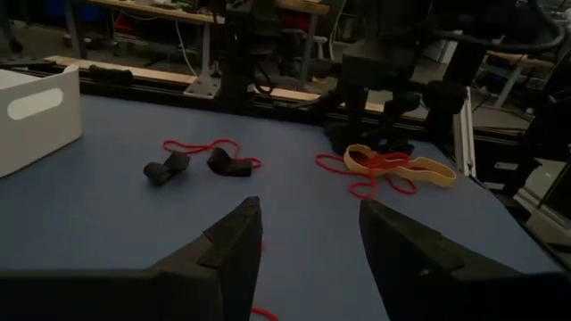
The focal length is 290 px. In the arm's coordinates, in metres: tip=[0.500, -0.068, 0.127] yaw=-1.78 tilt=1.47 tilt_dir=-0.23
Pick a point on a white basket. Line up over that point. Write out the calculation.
White basket: pixel (40, 101)
Where the gripper would land: below the image
Gap right in the image ~ -0.246 m
Gap up in the image ~ 0.184 m
Image right, in the arm's axes = (cos(yaw), sin(yaw)) = (cos(-1.78), sin(-1.78)) = (-0.208, -0.978)
Image up, in the arm's axes = (-sin(yaw), cos(yaw)) = (0.978, -0.208)
Move = gap right * image right + gap up * image up = -0.246 * (-0.208, -0.978) + 0.184 * (0.978, -0.208) = (0.231, 0.202) m
Goal = tip + move = (0.500, -0.068) + (0.231, 0.202) = (0.731, 0.134) m
Length of the move = sqrt(0.231**2 + 0.202**2) = 0.307 m
Lined up to begin with (within 0.02 m)? 0.307 >= 0.02, so no
